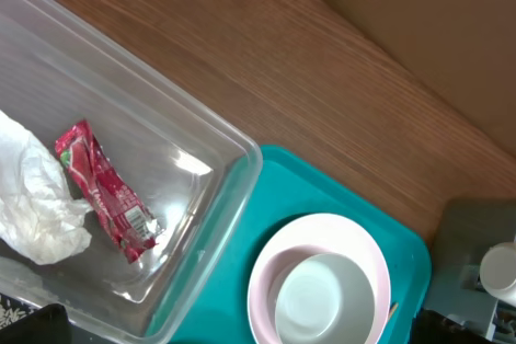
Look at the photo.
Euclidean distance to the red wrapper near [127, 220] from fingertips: 26.7 centimeters
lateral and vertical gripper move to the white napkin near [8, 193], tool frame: 19.0 centimeters to the left, then 5.0 centimeters down
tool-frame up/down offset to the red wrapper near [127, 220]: 9.6 centimeters down
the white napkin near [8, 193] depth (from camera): 28.6 centimeters
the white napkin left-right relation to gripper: Left
